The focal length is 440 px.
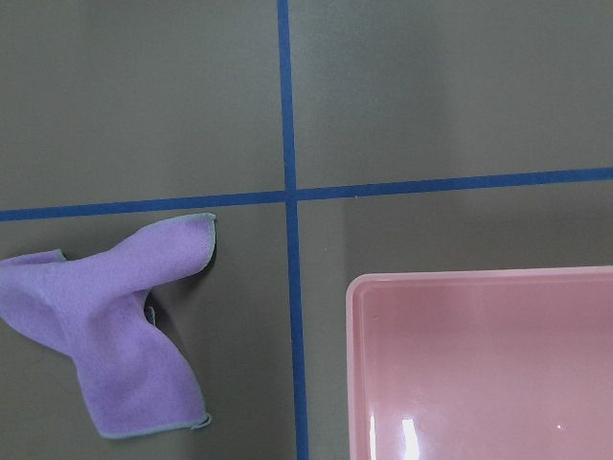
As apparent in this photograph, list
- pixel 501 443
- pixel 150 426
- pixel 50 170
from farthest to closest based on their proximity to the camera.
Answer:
pixel 50 170 > pixel 150 426 > pixel 501 443

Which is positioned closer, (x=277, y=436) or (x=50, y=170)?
(x=277, y=436)

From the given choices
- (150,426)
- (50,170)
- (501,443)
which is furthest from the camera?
(50,170)

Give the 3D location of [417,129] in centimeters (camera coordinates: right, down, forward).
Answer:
(9.5, -8.6, 38.5)

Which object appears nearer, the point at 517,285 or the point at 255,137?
the point at 517,285

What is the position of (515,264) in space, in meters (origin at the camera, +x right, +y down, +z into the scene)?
(0.172, 0.029, 0.366)

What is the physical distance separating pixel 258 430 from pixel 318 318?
107 millimetres

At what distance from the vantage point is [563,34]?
38.0 cm

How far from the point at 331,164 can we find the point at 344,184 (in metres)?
0.02

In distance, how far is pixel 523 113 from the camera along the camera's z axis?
0.38 meters

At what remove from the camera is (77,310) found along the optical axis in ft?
1.04

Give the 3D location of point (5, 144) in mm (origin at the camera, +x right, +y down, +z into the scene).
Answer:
(-289, -81, 422)

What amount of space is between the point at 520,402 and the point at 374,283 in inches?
6.90

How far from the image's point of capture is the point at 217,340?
0.39m

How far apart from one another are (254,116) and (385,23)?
14.4 cm

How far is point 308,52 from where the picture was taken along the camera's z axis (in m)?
0.40

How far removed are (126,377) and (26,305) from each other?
0.11 metres

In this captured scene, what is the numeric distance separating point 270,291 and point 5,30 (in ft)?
1.21

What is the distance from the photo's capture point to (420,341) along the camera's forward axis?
0.36 m

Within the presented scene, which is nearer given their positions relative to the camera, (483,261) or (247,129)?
(483,261)

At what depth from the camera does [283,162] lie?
39.4 centimetres

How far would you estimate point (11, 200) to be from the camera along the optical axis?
0.42m

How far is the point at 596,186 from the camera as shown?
366mm
